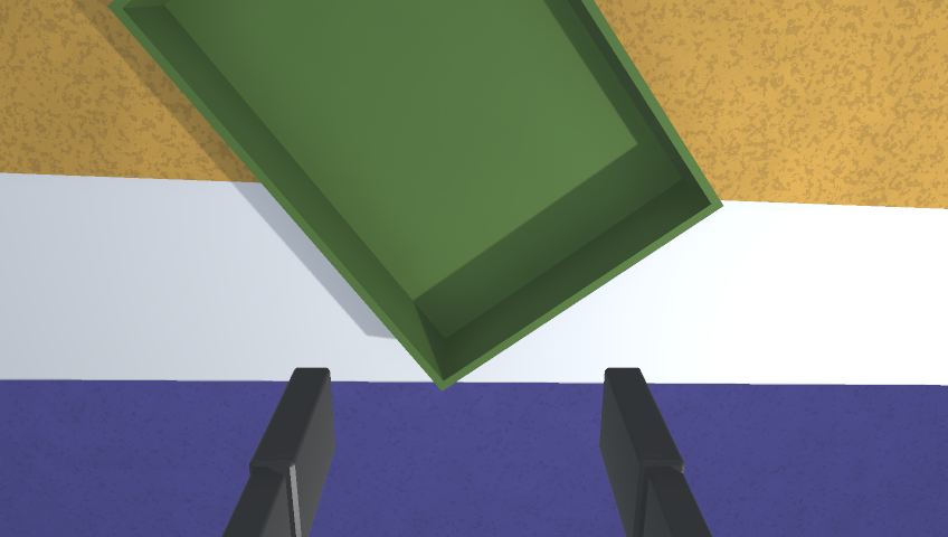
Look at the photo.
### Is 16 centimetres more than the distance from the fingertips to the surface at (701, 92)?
no

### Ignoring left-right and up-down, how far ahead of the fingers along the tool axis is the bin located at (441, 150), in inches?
13.7 inches

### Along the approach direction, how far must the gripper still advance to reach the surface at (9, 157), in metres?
0.349 metres

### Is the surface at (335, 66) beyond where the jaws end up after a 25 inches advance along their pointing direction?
no

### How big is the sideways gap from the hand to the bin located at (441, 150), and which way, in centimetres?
left: 1.6 centimetres

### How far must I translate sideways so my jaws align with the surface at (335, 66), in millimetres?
left: 77 millimetres

